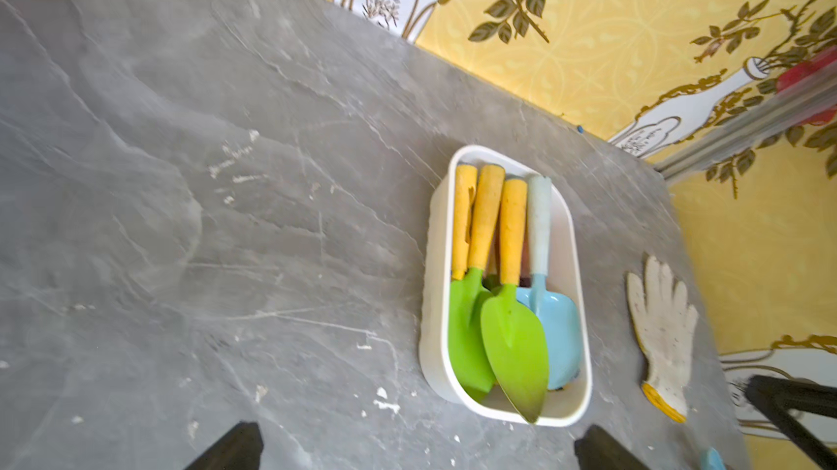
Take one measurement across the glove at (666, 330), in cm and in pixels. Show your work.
Actual size ≈ 23.2 cm
Opposite edges: (654, 256), (681, 422)
Size in the image = √((681 − 654)² + (422 − 256)²) = 168 px
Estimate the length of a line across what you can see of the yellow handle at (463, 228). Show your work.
Actual size ≈ 10.6 cm
Opposite edges: (460, 279), (467, 164)
Size in the image = √((467 − 460)² + (279 − 164)²) = 115 px
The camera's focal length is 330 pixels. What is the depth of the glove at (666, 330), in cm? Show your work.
Distance = focal length × actual size / size in the image = 330 × 23.2 / 168 = 45.6 cm
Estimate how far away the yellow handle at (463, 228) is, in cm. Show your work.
Distance = focal length × actual size / size in the image = 330 × 10.6 / 115 = 30.4 cm
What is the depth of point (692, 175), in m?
0.691
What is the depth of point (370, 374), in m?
0.282
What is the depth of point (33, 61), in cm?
24.6
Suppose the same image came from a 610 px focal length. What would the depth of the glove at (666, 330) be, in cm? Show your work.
Distance = focal length × actual size / size in the image = 610 × 23.2 / 168 = 84.2 cm
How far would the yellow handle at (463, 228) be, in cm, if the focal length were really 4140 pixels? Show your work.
Distance = focal length × actual size / size in the image = 4140 × 10.6 / 115 = 381.6 cm
